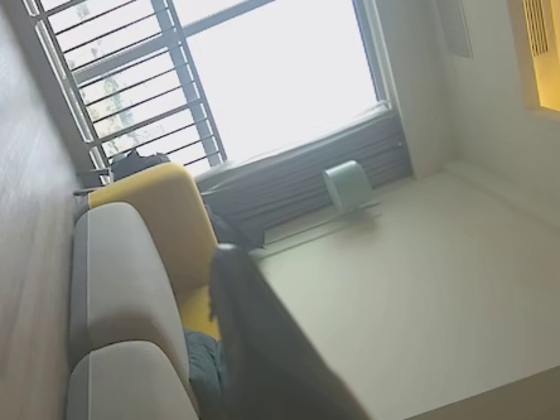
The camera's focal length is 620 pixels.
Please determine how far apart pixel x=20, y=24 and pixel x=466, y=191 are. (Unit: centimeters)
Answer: approx. 275.6 centimeters
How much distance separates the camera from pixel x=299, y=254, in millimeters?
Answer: approx. 3806 millimeters
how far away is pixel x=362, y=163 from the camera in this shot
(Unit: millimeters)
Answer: approx. 4242 millimeters
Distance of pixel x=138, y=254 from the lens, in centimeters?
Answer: approx. 245.1 centimeters
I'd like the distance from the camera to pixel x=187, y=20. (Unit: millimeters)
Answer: approx. 3752 millimeters
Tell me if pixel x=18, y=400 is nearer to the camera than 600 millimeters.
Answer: no
